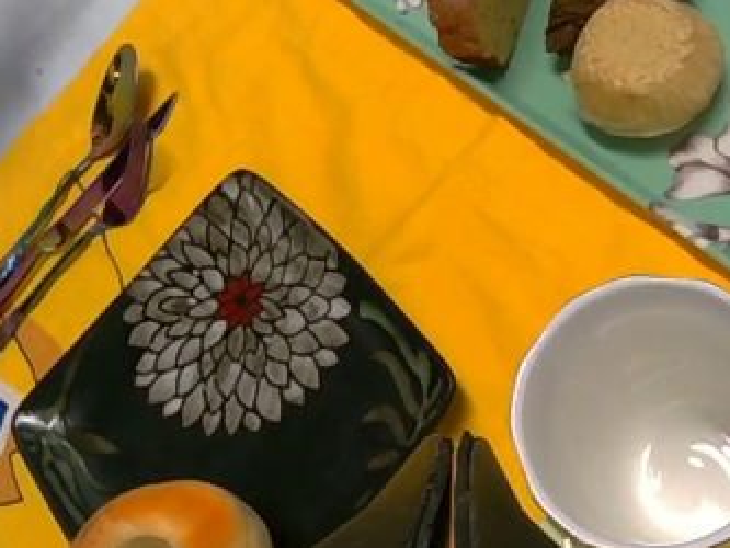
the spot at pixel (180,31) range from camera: 577 mm
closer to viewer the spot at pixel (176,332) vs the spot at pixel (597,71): the spot at pixel (597,71)
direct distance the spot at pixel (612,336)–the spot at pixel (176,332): 270 mm
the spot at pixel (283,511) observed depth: 395 mm
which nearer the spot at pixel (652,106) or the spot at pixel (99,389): the spot at pixel (652,106)
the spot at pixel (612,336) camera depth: 265 mm
